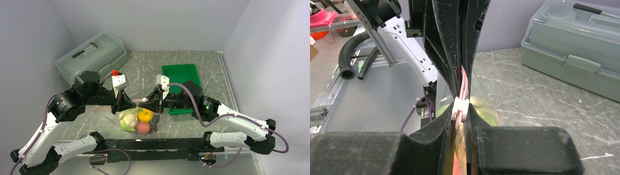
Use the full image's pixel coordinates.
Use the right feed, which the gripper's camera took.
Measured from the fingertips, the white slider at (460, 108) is 0.025 m away.
